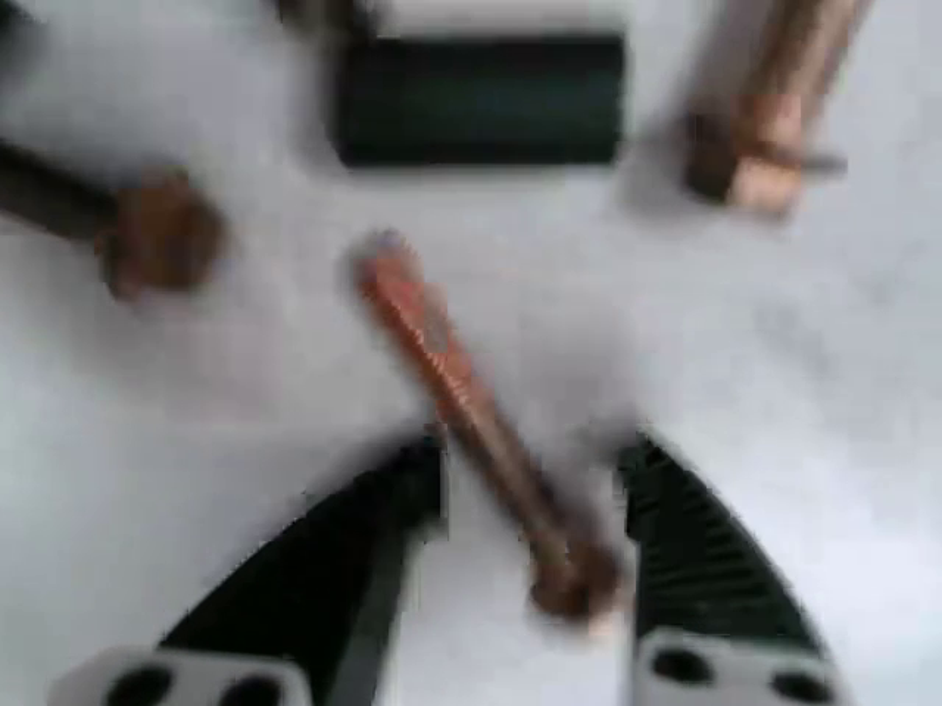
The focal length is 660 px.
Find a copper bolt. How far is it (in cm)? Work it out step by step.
Position in the image: (468, 405)
Opposite edges: (375, 236), (596, 615)
Size in pixels = √((596 - 375)² + (615 - 236)²) = 439 px
Physical size ≈ 8.1 cm
Distance = focal length × physical size / size in pixels = 660 × 8.1 / 439 = 12.2 cm
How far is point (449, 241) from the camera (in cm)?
10.5
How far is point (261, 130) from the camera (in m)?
0.10
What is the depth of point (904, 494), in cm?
11.9
